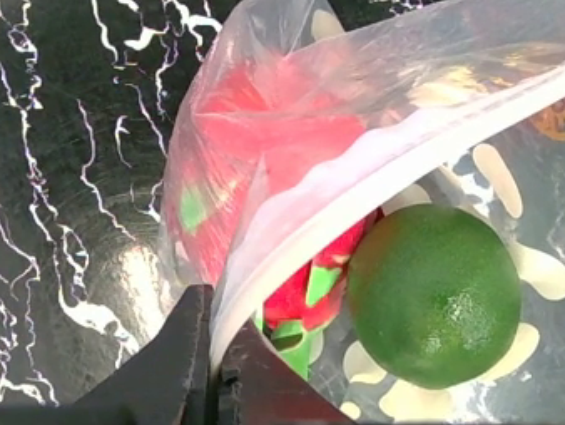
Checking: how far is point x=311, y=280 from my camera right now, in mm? Around 259 millimeters.
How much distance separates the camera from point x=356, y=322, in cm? Close to 26.2 centimeters.
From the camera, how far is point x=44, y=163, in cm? Depth: 34.5 centimeters.
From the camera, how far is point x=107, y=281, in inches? Around 13.7 inches.
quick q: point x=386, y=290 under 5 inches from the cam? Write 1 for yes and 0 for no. 0
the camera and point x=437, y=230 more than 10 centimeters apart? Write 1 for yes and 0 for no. 1
